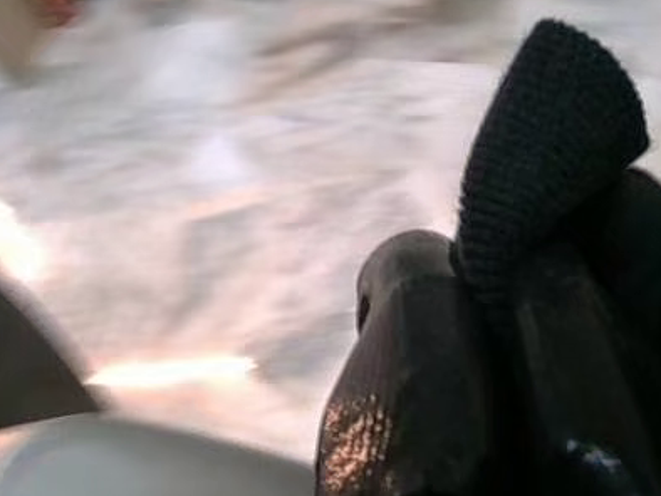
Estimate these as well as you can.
The spot at x=47, y=436 sits 0.28 m from the camera.
The camera is separated from the spot at x=490, y=292 by 0.07 m.
From the lens, the spot at x=495, y=235 is about 0.07 m away.
The estimated depth of the spot at x=497, y=284 from the camera is 0.07 m.
Measured from the camera, the spot at x=561, y=160 is 0.07 m away.
